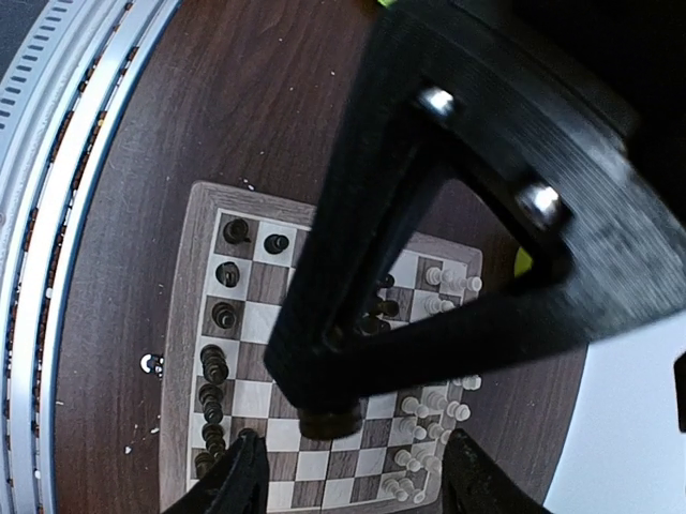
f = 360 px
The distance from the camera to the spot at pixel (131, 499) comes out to 23 cm.
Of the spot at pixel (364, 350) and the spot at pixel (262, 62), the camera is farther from the spot at pixel (262, 62).
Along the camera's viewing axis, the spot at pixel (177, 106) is 26 cm out.
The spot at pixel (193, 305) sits 25 cm from the camera.
